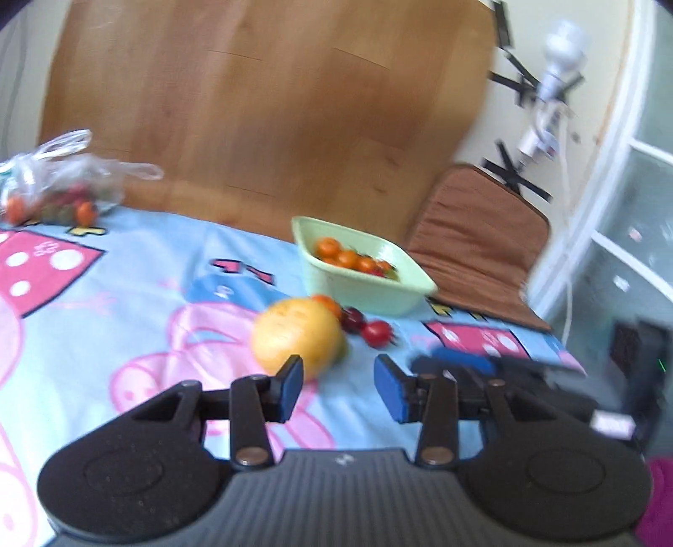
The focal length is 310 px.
If you stretched a string from the point at (203, 93) straight to the point at (88, 187), how long would it be? A rough figure will do. -> 22 centimetres.
What is the Euclidean distance between the point at (126, 157) and the point at (241, 347)? A rough figure will do. -> 41 centimetres.
How far does the point at (241, 347) lie from the point of view of this shot? A rough figure will do. -> 25 centimetres.
what's the real distance the point at (168, 296) to the point at (520, 266)
A rough figure will do. -> 73 centimetres.
Could you estimate how far the point at (203, 93) is from the camera? A rough figure will do. -> 37 centimetres.
Work out whether the point at (443, 70) or the point at (88, 187) is the more distant one. -> The point at (443, 70).
The point at (168, 296) — depth? A rough figure will do. -> 26 centimetres.
Which one is farther, camera-wise: the point at (126, 157) or the point at (520, 266)? -> The point at (520, 266).
